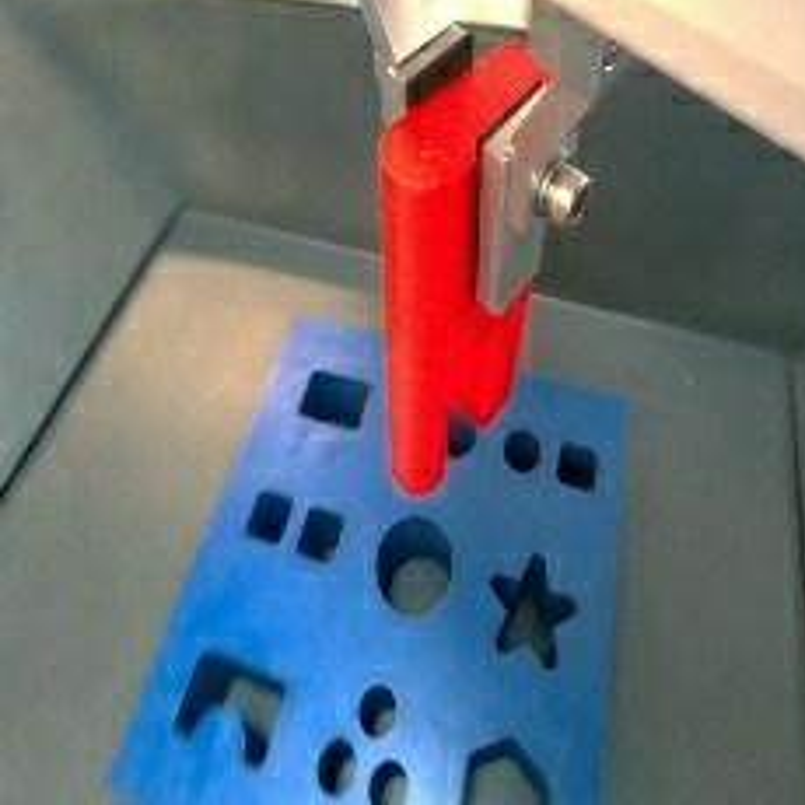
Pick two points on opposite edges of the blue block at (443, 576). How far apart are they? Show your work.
Physical span: about 23.2 cm
Edges: (196, 561), (612, 587)
Span in the image = sqrt((612 - 196)^2 + (587 - 561)^2) = 417 px
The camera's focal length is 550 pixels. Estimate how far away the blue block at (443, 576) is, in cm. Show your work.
Depth = focal length * physical span / span in the image = 550 * 23.2 / 417 = 30.6 cm
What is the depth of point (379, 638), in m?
0.286
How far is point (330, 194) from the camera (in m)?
0.461
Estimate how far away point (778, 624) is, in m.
0.328
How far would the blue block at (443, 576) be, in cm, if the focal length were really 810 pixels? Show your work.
Depth = focal length * physical span / span in the image = 810 * 23.2 / 417 = 45.1 cm
